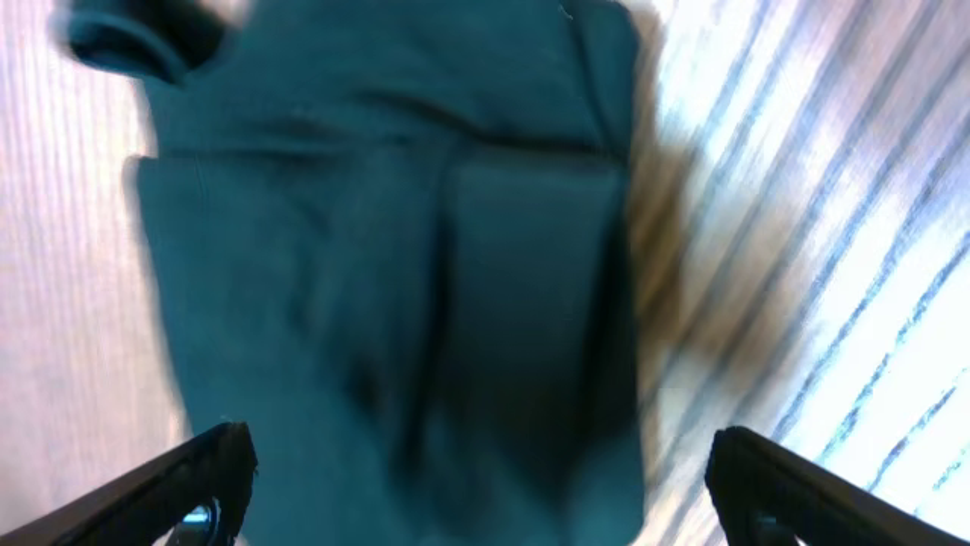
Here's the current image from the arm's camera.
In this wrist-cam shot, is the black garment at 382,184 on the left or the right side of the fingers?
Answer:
left
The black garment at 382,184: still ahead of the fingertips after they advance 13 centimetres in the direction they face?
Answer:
No.
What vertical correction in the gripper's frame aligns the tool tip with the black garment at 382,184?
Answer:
3.6 centimetres up.
